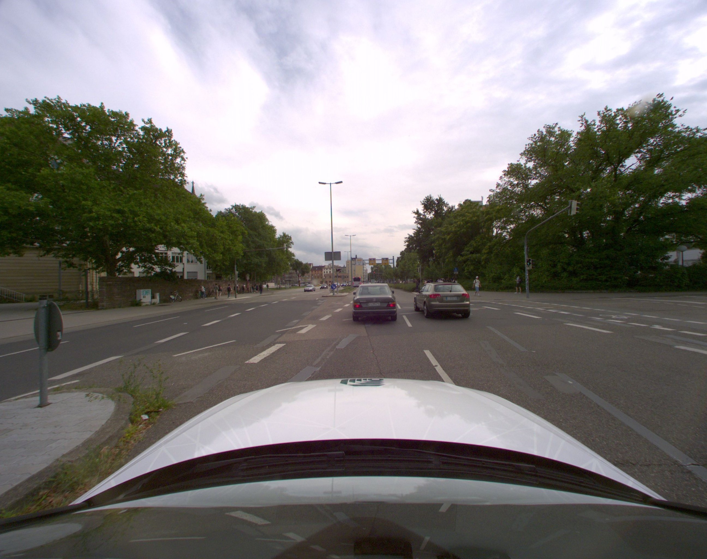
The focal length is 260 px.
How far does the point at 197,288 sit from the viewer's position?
31.3 metres

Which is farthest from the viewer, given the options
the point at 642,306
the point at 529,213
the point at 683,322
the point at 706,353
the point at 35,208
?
the point at 529,213

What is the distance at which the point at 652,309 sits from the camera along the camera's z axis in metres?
12.3

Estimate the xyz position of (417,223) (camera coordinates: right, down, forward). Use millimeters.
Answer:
(12176, -10961, 54507)

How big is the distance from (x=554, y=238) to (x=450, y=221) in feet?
50.9

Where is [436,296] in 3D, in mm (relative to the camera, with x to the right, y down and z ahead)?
(2950, 694, 10000)

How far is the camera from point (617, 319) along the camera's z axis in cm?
983

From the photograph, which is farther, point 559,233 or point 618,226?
point 559,233

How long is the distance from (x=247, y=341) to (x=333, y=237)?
22.8 m

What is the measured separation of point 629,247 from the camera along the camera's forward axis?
22.6 meters

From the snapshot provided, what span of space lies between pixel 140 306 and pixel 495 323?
80.5ft

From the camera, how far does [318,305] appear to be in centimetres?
1729

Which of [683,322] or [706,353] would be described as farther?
[683,322]

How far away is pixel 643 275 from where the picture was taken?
22.3 m

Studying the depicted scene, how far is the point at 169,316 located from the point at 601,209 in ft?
104

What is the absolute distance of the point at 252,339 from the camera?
7180mm

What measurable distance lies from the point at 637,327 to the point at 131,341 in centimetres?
1534

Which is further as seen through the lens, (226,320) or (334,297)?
(334,297)

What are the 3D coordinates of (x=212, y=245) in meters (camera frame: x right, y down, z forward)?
(-12.87, -2.81, 23.33)

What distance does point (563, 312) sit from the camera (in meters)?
11.8

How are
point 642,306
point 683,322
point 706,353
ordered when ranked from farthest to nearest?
point 642,306
point 683,322
point 706,353

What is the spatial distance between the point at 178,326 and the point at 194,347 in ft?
15.3

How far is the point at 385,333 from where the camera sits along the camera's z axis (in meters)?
7.67
